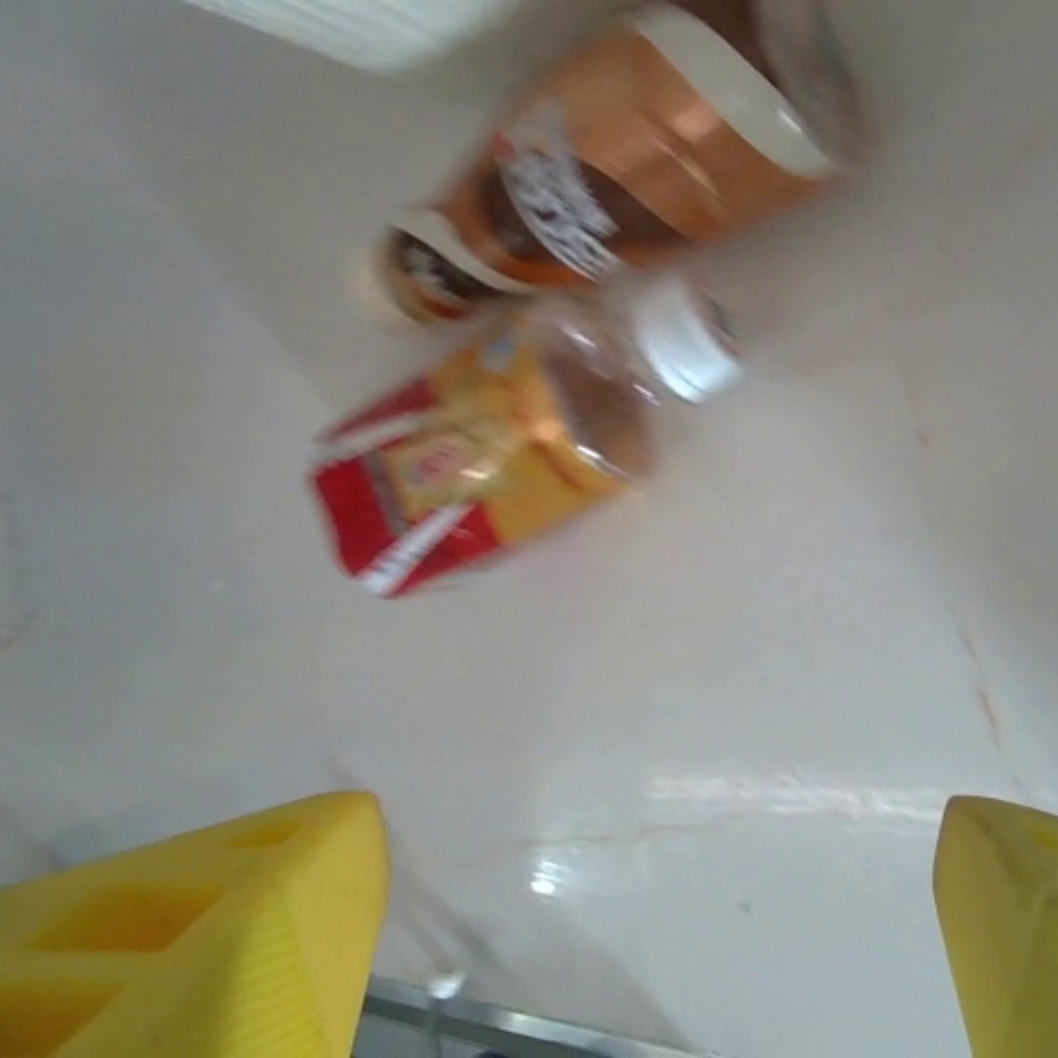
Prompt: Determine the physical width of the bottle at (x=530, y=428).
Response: around 5.6 centimetres

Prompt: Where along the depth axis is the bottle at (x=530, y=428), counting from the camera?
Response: around 22.1 centimetres

